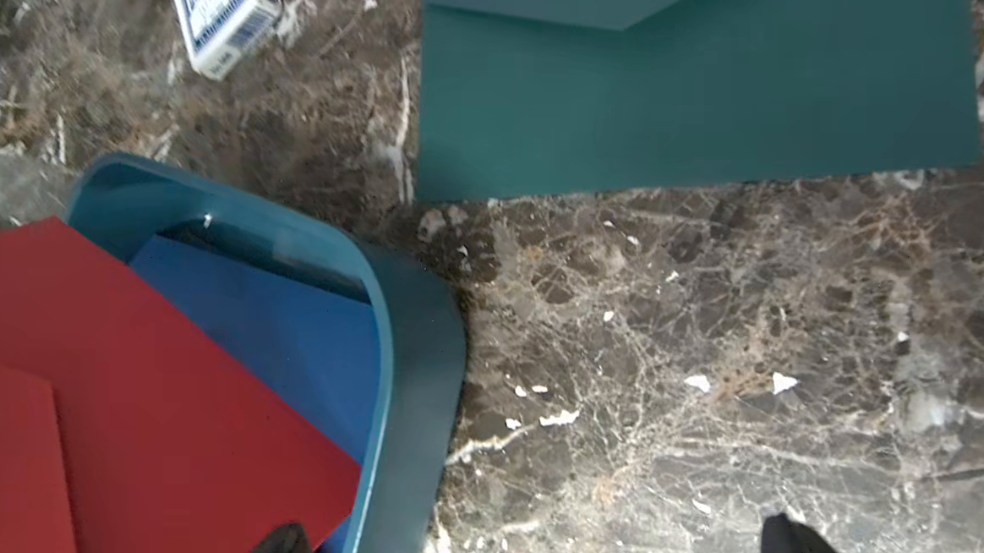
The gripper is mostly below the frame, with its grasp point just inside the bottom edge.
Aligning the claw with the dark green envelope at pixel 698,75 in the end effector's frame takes 6.2 cm to the right and 3.7 cm up.
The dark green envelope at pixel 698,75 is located 17.3 cm from the end effector's fingertips.
